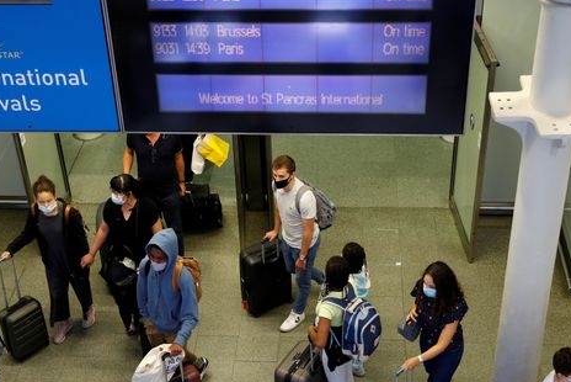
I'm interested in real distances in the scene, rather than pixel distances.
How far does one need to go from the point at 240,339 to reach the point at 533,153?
3.22 meters

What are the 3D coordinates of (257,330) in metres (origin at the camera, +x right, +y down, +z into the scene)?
(-0.24, 1.20, 7.89)

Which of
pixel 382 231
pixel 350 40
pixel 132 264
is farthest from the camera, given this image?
pixel 382 231

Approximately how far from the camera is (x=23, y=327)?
24.6 feet

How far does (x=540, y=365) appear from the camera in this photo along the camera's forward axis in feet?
24.1

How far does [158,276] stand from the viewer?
21.2 feet

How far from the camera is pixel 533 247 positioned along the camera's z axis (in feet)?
19.5

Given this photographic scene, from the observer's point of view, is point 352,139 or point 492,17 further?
point 352,139

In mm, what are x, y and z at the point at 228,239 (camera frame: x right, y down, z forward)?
(-569, 484, 9134)

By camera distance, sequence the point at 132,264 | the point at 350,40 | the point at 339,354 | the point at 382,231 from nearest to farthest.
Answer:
1. the point at 350,40
2. the point at 339,354
3. the point at 132,264
4. the point at 382,231

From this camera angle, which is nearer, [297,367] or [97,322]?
[297,367]

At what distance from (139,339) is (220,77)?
10.9 ft

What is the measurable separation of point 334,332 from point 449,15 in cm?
236

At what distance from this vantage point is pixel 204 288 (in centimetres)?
843

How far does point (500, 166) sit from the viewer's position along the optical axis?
9174mm

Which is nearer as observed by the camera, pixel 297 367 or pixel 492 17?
pixel 297 367

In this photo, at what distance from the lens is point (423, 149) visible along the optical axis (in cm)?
1047

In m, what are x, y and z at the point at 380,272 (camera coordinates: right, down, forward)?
(0.89, 0.76, 8.54)

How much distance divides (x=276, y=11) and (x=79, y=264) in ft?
11.5

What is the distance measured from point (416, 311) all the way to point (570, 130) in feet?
5.37

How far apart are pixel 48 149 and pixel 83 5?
4782 millimetres

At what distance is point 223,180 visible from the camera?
1017 cm

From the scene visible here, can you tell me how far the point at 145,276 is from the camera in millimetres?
6559
